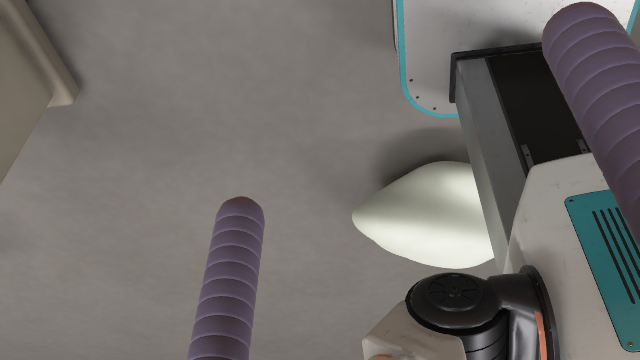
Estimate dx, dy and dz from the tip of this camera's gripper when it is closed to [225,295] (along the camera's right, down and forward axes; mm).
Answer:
(-24, 68, 11)

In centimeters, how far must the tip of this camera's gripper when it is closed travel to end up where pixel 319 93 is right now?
144.0

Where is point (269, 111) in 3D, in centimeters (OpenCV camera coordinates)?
(-16.0, -21.7, 161.5)

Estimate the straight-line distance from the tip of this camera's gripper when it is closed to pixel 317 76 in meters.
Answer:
1.402

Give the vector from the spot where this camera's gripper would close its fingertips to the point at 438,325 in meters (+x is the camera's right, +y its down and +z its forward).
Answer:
(0.125, 0.184, 0.390)

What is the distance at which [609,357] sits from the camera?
19.18 inches

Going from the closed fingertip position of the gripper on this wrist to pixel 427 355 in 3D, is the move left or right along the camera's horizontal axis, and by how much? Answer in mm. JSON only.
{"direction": "right", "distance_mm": 107}

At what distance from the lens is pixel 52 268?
7.607 feet

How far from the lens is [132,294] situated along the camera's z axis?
2.479m

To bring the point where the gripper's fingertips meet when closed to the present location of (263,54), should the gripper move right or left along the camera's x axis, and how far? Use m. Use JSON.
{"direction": "left", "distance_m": 0.158}

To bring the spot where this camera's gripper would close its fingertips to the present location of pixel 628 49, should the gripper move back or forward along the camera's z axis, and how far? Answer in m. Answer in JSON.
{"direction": "back", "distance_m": 0.032}

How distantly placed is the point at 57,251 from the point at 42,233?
13.1 cm

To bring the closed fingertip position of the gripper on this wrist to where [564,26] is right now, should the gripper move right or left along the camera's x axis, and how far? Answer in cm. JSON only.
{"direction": "right", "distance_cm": 5.9}

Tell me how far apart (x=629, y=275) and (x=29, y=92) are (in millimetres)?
1432

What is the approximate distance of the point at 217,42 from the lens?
1.433 m

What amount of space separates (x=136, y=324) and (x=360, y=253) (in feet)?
4.398

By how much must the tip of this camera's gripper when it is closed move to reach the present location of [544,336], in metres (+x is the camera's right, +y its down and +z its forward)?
(0.229, 0.191, 0.376)

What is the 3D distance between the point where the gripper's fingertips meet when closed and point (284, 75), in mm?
1406

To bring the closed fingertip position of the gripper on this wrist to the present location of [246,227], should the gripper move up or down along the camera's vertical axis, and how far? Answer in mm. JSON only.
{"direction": "down", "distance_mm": 50}

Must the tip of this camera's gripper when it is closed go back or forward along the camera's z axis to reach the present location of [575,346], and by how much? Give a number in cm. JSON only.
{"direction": "forward", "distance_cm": 37.0}
